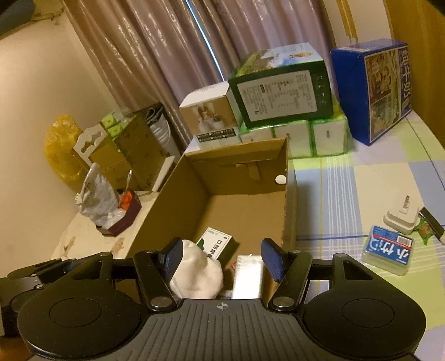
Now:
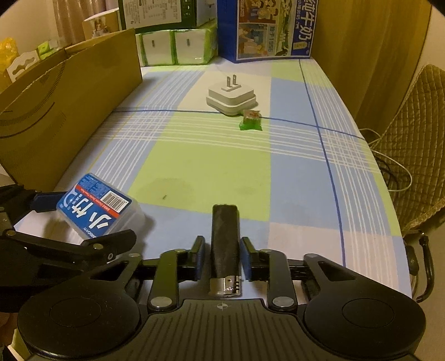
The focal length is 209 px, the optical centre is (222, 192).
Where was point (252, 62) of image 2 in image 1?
[380, 140]
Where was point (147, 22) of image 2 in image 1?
[276, 112]
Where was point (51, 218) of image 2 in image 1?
out of view
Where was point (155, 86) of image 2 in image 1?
[320, 198]
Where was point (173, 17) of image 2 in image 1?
[307, 107]
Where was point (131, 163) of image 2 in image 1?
hidden
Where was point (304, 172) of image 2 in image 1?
out of view
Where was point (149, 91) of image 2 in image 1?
[318, 206]
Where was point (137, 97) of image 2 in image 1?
[311, 218]
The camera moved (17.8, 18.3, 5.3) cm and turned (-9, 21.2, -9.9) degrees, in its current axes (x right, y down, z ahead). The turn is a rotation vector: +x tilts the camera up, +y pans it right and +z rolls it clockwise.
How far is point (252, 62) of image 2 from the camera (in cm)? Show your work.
In image 1: (380, 140)
Lens distortion: too large to triangulate
Depth ≈ 45.0 cm
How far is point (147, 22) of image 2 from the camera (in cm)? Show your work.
In image 1: (276, 112)
Lens distortion: too large to triangulate
Depth ≈ 34.8 cm
